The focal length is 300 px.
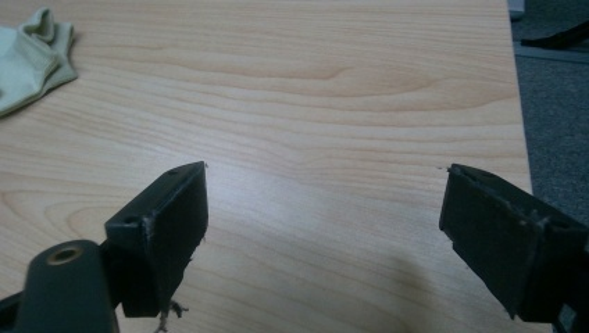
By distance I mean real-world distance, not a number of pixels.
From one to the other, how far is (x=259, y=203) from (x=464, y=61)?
14.8 centimetres

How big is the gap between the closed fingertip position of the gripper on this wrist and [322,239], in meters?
0.028

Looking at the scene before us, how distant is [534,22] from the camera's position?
1109 millimetres

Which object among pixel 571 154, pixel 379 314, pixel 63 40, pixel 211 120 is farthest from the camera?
pixel 571 154

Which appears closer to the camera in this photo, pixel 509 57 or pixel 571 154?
pixel 509 57

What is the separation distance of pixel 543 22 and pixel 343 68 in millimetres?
1359

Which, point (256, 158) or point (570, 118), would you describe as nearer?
point (256, 158)

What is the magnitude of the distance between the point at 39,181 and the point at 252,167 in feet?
0.378

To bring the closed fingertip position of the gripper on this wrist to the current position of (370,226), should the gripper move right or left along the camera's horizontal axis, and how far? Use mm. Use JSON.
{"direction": "right", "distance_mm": 23}

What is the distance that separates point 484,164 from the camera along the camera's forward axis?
0.457 ft

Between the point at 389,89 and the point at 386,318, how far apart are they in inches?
4.72

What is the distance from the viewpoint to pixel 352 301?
0.112 m

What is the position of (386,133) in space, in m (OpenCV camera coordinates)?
(0.048, -0.017, 0.155)

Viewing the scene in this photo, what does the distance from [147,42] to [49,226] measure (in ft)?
0.487

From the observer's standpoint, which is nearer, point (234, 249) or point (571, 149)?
point (234, 249)

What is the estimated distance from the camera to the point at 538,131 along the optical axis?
0.872m

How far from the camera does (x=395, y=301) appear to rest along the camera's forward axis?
0.361 feet

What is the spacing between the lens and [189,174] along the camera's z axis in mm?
84

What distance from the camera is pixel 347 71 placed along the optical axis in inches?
7.26

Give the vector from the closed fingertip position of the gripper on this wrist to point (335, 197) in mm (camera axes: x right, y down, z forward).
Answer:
(10, 8, 25)

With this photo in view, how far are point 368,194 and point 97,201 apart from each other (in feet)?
0.429

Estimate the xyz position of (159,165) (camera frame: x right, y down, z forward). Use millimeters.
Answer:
(-70, 0, 157)

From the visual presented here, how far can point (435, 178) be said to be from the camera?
0.138 m

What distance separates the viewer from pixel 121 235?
0.205 feet

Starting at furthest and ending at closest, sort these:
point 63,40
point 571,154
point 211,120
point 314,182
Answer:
point 571,154 → point 63,40 → point 211,120 → point 314,182

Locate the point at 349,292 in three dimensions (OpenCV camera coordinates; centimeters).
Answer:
(2.1, 4.8, 11.4)

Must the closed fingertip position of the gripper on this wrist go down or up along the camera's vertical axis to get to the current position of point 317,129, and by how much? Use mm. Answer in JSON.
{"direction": "up", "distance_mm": 26}
